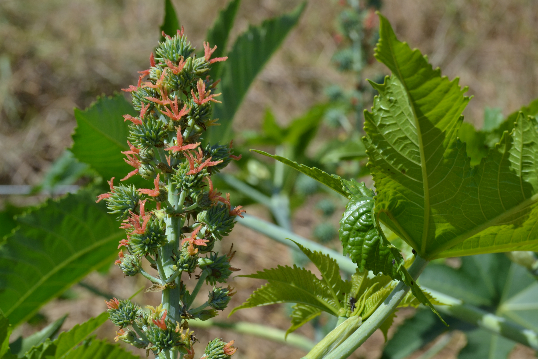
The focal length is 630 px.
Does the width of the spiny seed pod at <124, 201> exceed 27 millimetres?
No.
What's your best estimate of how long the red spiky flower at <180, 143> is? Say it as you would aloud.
Fifteen millimetres.
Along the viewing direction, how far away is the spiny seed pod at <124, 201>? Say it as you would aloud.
Two hundred seventy-six millimetres.
